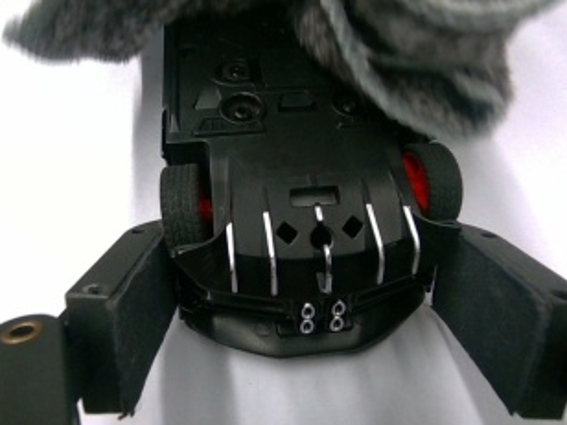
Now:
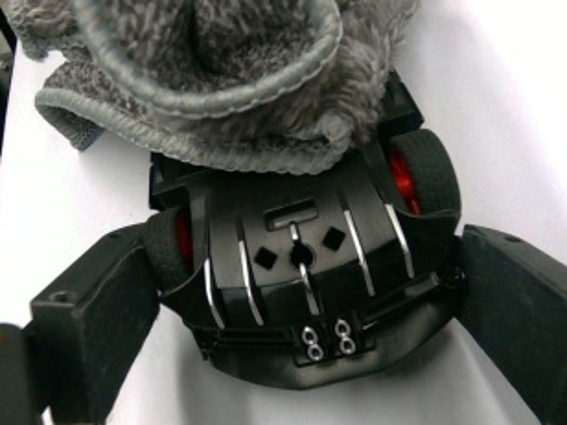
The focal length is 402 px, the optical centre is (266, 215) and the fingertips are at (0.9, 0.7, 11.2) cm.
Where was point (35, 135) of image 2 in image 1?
[11, 97]
